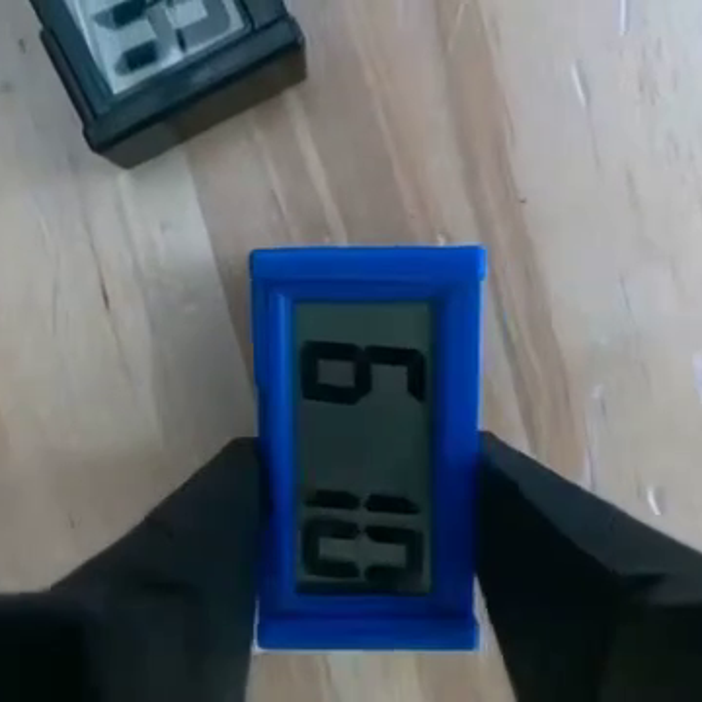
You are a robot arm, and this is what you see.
A ruler laid along the small blue-framed rectangular LCD clock at (367, 312) would read about 0.056 m.
The real-world width of the small blue-framed rectangular LCD clock at (367, 312) is close to 0.030 m.
